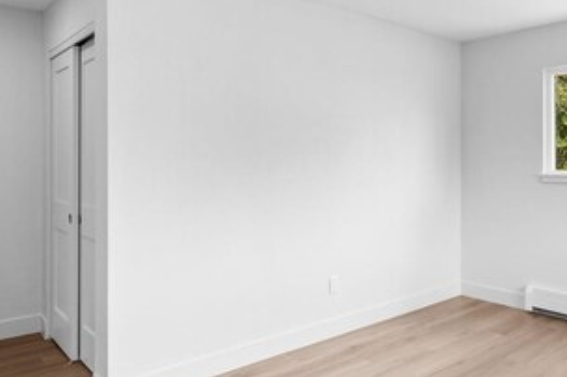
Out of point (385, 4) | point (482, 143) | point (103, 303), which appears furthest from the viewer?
point (482, 143)

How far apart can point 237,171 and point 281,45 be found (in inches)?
36.8

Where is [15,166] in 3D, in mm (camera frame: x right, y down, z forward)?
(-1955, -184, 4217)

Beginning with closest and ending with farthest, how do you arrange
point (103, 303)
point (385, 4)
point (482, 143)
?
point (103, 303) → point (385, 4) → point (482, 143)

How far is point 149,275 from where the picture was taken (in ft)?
9.97

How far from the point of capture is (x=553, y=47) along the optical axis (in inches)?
152

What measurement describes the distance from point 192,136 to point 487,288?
3.03 m

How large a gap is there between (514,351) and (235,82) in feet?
8.56

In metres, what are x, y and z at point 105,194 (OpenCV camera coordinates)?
(-0.92, 0.02, 2.93)

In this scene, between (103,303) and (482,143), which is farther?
(482,143)

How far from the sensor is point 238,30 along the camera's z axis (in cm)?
329

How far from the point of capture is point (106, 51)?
2880mm

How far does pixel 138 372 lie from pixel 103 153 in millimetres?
1223

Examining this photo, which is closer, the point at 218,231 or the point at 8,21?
the point at 218,231

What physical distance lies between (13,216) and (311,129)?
235cm

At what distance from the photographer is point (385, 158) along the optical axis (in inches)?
163

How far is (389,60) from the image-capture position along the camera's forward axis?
4.11 m

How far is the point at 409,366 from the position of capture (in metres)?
3.20

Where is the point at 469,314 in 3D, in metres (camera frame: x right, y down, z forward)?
(1.61, 1.08, 4.14)

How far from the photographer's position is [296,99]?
11.8 ft

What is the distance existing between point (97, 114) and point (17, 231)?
5.34 ft

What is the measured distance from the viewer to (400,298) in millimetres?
4253
